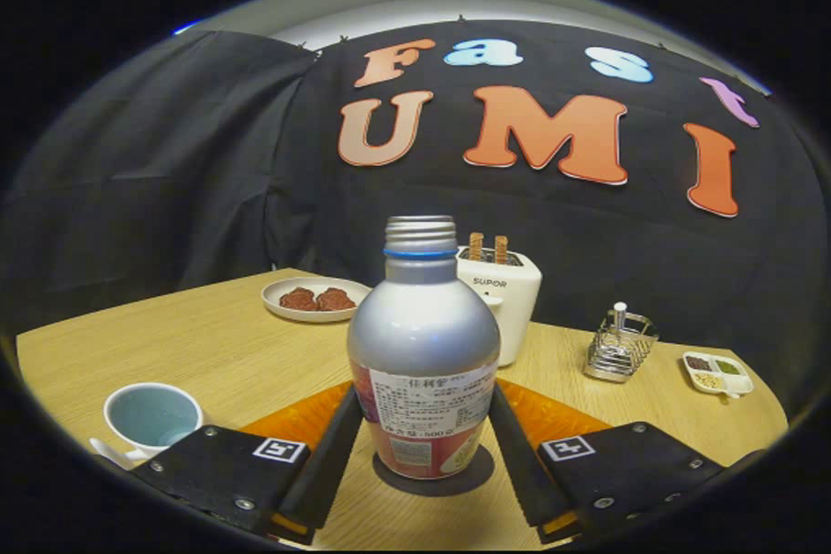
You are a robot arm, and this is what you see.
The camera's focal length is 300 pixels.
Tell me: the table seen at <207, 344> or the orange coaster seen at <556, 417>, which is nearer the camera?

The orange coaster, by the look of it.

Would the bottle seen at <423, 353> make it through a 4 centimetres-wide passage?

no

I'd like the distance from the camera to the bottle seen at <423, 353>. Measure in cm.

Its depth is about 10.3 centimetres.

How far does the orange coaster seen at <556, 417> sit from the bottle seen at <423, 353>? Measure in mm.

I'd say 64 millimetres.

